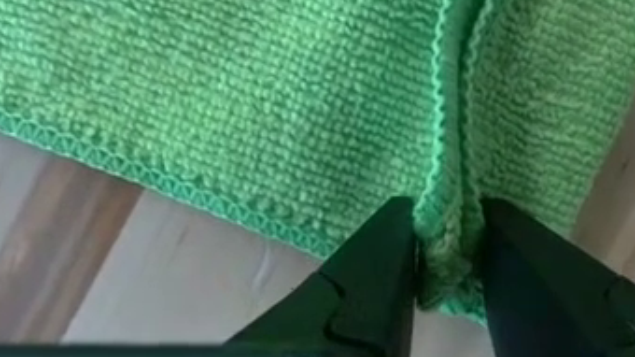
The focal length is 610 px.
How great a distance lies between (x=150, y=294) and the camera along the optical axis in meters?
0.121

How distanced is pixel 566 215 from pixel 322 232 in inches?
1.75

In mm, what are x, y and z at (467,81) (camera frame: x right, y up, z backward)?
(26, 17, -102)

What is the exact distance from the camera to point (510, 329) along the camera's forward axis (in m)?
0.085

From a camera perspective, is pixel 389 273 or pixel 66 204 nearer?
pixel 389 273

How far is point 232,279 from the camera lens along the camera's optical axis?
11.9cm

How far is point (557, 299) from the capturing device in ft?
0.222

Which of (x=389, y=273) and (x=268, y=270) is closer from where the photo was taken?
(x=389, y=273)

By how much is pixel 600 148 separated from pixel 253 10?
0.221 feet

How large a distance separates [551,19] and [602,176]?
0.107 ft

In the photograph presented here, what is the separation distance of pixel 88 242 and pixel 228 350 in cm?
9.0

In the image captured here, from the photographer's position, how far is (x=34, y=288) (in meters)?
0.122

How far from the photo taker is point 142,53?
0.370 feet

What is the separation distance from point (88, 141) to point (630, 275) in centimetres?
10.5

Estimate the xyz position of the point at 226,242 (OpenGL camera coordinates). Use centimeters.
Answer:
(-1.6, -1.2, -11.8)

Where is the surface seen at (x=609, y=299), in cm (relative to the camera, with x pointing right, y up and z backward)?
(3.3, -1.4, -6.6)

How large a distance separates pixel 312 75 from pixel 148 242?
44 millimetres

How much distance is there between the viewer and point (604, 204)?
0.112m

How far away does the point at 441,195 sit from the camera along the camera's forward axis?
0.101m

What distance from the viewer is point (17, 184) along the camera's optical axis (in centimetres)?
11.9
